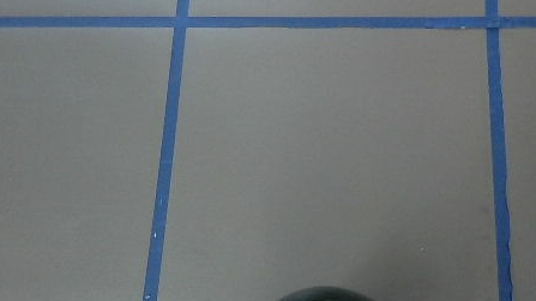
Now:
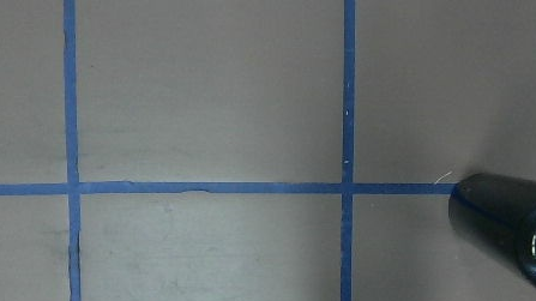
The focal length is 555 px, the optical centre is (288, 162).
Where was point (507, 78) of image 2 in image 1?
[354, 198]
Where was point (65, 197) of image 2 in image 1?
out of view
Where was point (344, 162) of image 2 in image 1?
[145, 298]
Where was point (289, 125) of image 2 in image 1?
[85, 248]
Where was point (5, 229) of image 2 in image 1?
out of view
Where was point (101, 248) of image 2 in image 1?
out of view
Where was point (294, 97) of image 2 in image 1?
[95, 215]
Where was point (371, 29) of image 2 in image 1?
[192, 139]
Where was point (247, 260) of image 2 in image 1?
out of view
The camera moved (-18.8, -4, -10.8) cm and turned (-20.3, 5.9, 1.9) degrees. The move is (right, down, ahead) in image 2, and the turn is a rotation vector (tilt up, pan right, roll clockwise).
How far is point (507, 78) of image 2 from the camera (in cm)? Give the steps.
Match in image 1: (354, 198)
Lens distortion: small
Without the rotation = (354, 198) rotated by (20.3, -5.9, -1.9) degrees = (295, -4)
Disparity in x = 295 - 507 = -212 px
Pixels from centre = 295 - 288 = 7 px
Depth = (focal length * move right - pixels from centre * move ahead) / disparity = (555 * (-18.8) - 7 * (-10.8)) / (-212) = (-10434 - (-75.6)) / (-212) = -10358.4 / (-212) = 48.9 cm
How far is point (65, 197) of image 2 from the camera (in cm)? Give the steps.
Match in image 1: out of view, so can't triangulate
Depth by eye ~ 48.9 cm
